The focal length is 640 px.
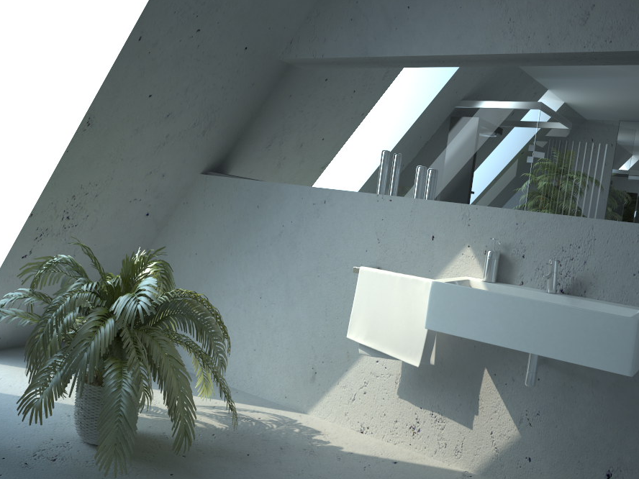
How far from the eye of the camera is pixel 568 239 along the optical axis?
2.70 metres

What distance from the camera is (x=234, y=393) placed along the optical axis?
3.67m

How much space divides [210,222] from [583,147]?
2.14 metres

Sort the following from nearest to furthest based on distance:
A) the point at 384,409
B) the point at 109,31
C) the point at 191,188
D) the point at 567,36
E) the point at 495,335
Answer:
the point at 495,335 → the point at 567,36 → the point at 109,31 → the point at 384,409 → the point at 191,188

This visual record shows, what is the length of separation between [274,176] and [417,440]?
1.67m

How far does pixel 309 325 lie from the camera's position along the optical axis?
136 inches

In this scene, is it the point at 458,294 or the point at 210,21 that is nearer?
the point at 458,294

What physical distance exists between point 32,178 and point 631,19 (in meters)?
2.88

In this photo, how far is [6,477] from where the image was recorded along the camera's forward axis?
2.39m

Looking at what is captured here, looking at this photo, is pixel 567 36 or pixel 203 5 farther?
pixel 203 5

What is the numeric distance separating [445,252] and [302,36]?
1442mm

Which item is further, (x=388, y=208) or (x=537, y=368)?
(x=388, y=208)

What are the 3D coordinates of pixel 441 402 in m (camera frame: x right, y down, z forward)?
(0.58, 0.78, 3.01)

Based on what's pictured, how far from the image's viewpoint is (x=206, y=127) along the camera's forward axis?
3.65 m

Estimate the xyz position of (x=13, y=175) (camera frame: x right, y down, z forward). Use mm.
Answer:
(-1611, -335, 3393)

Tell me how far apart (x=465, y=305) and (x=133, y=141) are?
1.94 m

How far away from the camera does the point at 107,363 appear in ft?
8.10

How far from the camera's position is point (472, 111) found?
307 centimetres

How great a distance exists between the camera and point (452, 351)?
2.98 meters

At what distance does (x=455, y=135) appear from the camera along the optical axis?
123 inches

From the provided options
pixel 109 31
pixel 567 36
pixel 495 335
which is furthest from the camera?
pixel 109 31

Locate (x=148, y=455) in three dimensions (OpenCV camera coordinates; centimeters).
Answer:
(-73, 92, 272)

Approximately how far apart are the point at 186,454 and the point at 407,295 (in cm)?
120
